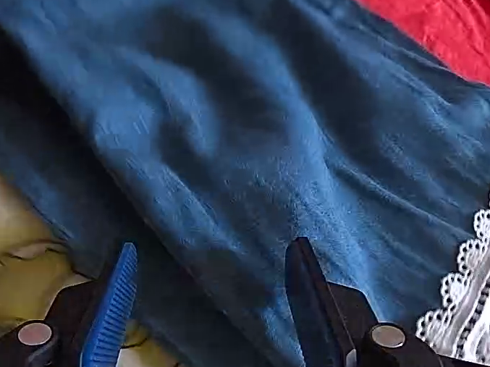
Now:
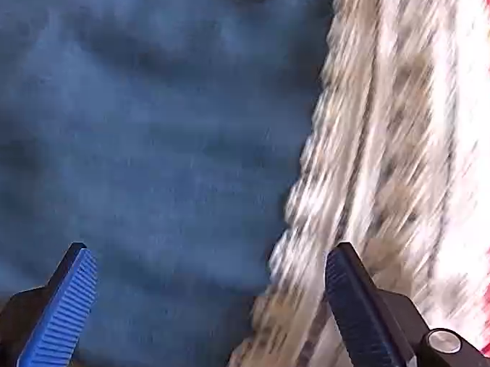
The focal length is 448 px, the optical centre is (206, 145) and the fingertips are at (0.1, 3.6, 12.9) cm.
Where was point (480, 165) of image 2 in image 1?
out of view
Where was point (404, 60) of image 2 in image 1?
out of view
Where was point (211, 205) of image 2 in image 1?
[377, 251]
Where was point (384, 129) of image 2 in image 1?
out of view
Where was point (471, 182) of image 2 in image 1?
out of view
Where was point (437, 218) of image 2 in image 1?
out of view
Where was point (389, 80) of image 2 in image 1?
out of view
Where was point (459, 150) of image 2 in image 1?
out of view
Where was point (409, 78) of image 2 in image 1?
out of view
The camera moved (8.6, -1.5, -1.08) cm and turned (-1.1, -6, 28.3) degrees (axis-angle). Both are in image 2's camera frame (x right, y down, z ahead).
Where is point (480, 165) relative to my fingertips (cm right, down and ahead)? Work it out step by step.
Match in image 1: out of view, so can't triangulate
Depth by eye ≈ 12.6 cm
Right of the camera ≈ 9.0 cm
Down from the camera ≈ 0.6 cm
Offset = (right, down, depth) - fingertips = (9.0, 0.6, 12.6) - (0.1, 3.6, 12.9) = (8.9, -3.0, -0.3) cm
If I closed now, would that point be between the fingertips? no
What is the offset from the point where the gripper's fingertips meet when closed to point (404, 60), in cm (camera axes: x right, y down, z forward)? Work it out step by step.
Match in image 1: out of view, so can't triangulate
Depth by eye ≈ 15.9 cm
Right of the camera ≈ 7.7 cm
Down from the camera ≈ -3.3 cm
Offset = (right, down, depth) - fingertips = (7.7, -3.3, 15.9) - (0.1, 3.6, 12.9) = (7.6, -6.9, 3.0) cm
If I closed now, would that point be between the fingertips? no
